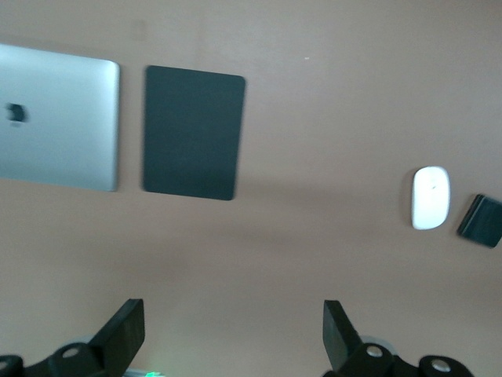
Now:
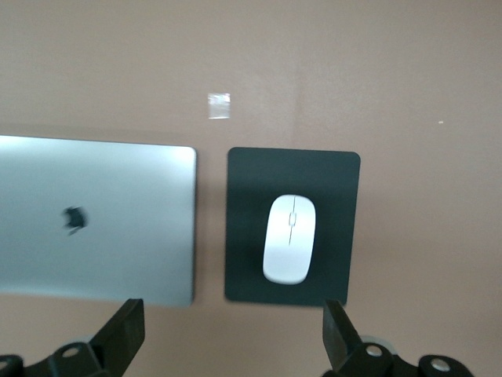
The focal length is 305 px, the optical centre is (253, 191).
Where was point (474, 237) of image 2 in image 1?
[329, 150]
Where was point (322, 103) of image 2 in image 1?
[218, 34]
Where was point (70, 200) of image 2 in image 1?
[12, 98]
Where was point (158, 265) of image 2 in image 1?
[88, 157]
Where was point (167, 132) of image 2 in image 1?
[95, 48]
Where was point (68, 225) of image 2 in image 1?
[12, 118]
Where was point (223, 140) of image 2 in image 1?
[141, 59]
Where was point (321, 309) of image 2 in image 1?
[215, 200]
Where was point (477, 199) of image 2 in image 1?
[331, 120]
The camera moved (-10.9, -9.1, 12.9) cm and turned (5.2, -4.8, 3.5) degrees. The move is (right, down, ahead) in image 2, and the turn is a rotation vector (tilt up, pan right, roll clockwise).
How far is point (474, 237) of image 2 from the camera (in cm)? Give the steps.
In image 1: (329, 150)
Lens distortion: small
Without the rotation = (329, 150) rotated by (-5.2, 4.8, -3.5) degrees = (354, 172)
Shift in x = 354 - 474 = -120 px
Pixels from centre = 354 - 253 = 101 px
Depth = (focal length * move right - pixels from centre * move ahead) / shift = (305 * (-10.9) - 101 * 12.9) / (-120) = (-3324.5 - 1302.9) / (-120) = -4627.4 / (-120) = 38.6 cm
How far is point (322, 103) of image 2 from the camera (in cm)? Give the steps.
In image 1: (218, 34)
Lens distortion: small
Without the rotation = (218, 34) rotated by (-5.2, 4.8, -3.5) degrees = (236, 70)
Shift in x = 236 - 322 = -86 px
Pixels from centre = 236 - 253 = -17 px
Depth = (focal length * move right - pixels from centre * move ahead) / shift = (305 * (-10.9) - (-17) * 12.9) / (-86) = (-3324.5 - (-219.3)) / (-86) = -3105.2 / (-86) = 36.1 cm
